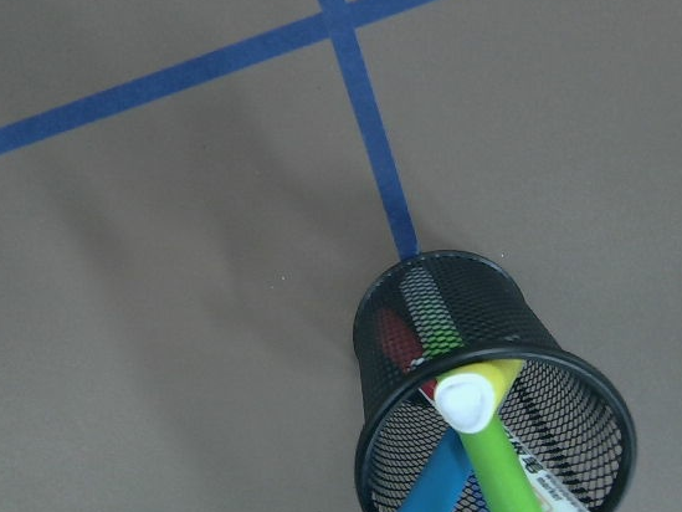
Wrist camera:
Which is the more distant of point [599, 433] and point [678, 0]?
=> Point [678, 0]
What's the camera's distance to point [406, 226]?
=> ~257 mm
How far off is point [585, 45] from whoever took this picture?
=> ~232 mm
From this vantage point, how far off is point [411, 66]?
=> ~234 mm
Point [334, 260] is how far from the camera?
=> ~262 mm
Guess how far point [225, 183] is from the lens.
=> ~249 mm
